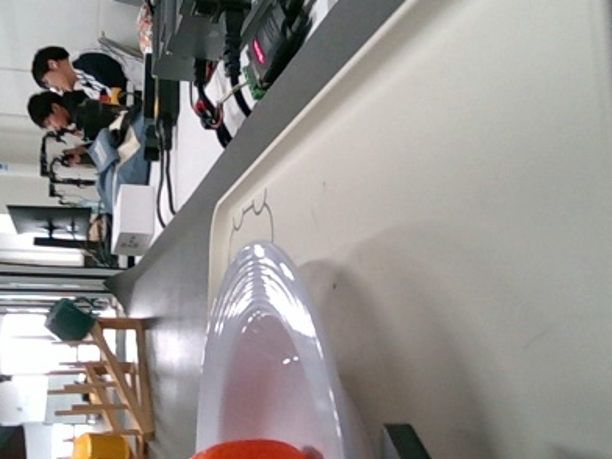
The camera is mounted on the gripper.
Prompt: What's the camera's distance to the surface at x=122, y=230? (Unit: cm) A rough figure will do.
Response: 106

Prompt: Is it the surface at x=342, y=5 or the surface at x=381, y=412 that's farther from the camera?
Response: surface at x=342, y=5

Prompt: The surface at x=481, y=242 and the surface at x=156, y=42: which one is nearer to the camera?
Response: surface at x=481, y=242

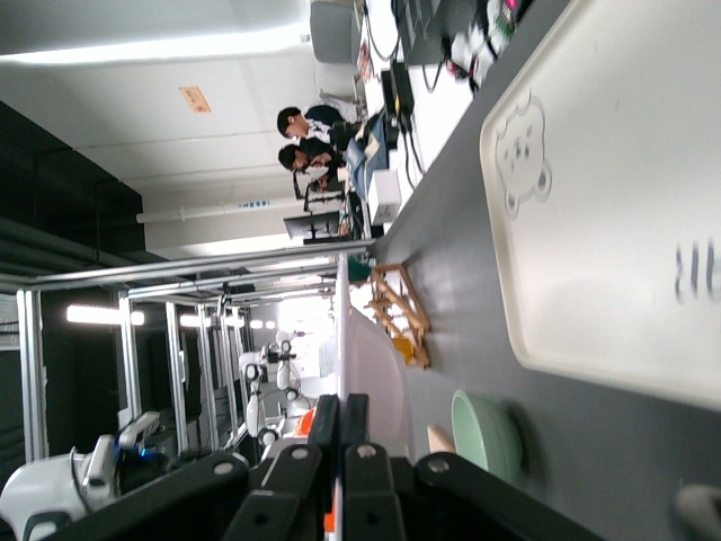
Prompt: What's the camera's distance to the surface at x=350, y=482? (Unit: cm) A rough figure will do.
Response: 11

Prompt: Is it the surface at x=279, y=37 or the surface at x=661, y=286 that's farther from the camera?
Response: surface at x=279, y=37

Prompt: The surface at x=638, y=200 and the surface at x=359, y=417: which one is nearer to the camera?
Response: surface at x=359, y=417

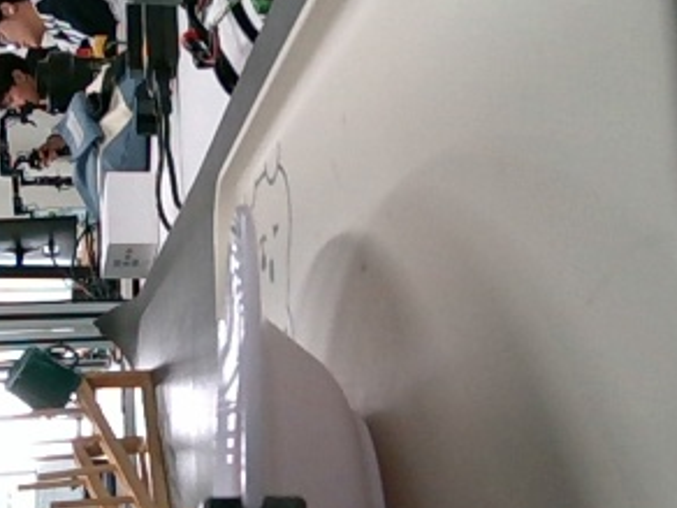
Prompt: What's the camera's distance to the surface at x=603, y=448? (Unit: cm) A rough figure will do.
Response: 14

Prompt: Is it the surface at x=610, y=434 or the surface at x=478, y=337 that's farther from the camera?
Response: surface at x=478, y=337

Prompt: The surface at x=297, y=135 and the surface at x=325, y=5: which one is nearer to the camera?
Response: surface at x=325, y=5

